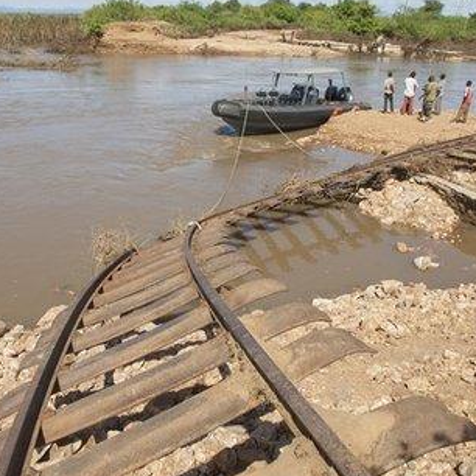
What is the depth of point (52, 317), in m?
6.432
